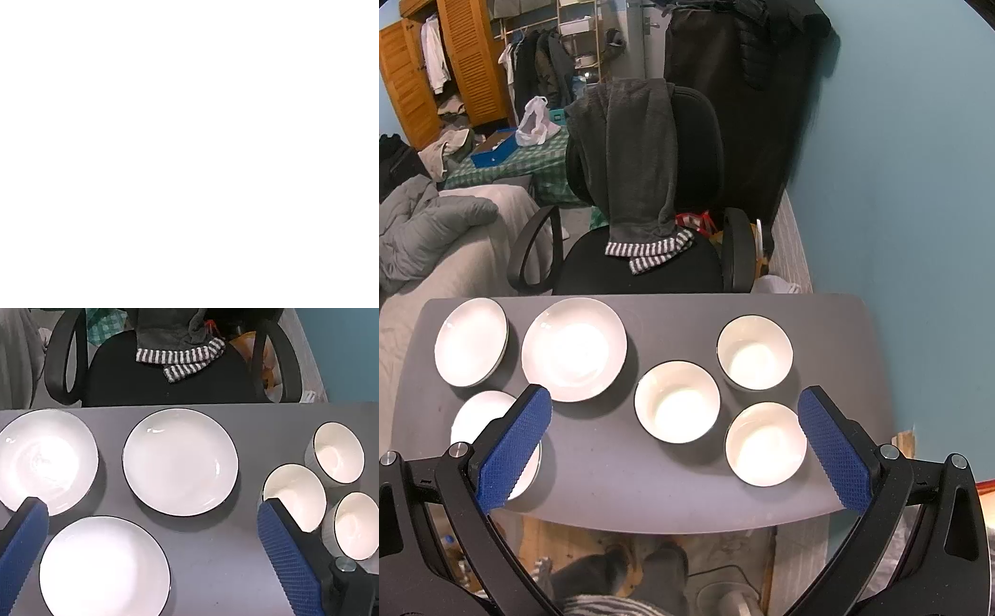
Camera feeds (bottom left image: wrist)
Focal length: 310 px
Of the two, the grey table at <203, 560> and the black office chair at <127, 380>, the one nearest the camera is the grey table.
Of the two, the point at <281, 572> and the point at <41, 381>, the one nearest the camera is the point at <281, 572>.
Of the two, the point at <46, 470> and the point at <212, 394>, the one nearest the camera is the point at <46, 470>.
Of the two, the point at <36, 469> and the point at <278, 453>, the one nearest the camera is the point at <36, 469>.
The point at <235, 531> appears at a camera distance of 46.1 centimeters.
